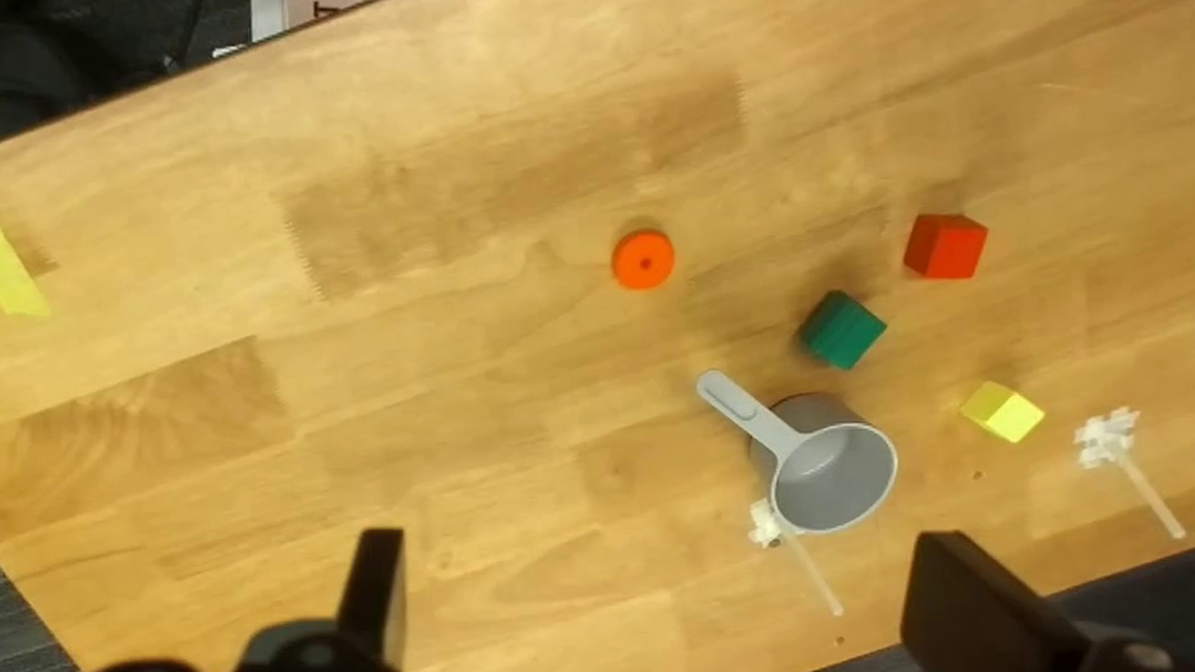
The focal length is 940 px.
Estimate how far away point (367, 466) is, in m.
0.64
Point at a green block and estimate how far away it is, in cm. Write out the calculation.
Position in the image: (840, 330)
Edge pixels: (820, 357), (860, 305)
Apparent span = √((860 - 820)² + (357 - 305)²) = 66 px
Actual span ≈ 3.9 cm
Distance from the camera = focal length · actual span / apparent span = 940 · 3.9 / 66 = 55.5 cm
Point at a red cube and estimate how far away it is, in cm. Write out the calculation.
Position in the image: (948, 238)
Edge pixels: (935, 277), (955, 215)
Apparent span = √((955 - 935)² + (277 - 215)²) = 65 px
Actual span ≈ 3.8 cm
Distance from the camera = focal length · actual span / apparent span = 940 · 3.8 / 65 = 55.0 cm
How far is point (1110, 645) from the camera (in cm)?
11.8
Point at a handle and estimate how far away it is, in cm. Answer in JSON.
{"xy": [726, 397], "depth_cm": 57.8}
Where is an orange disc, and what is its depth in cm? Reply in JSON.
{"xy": [642, 259], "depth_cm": 57.4}
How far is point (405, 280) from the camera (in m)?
0.58
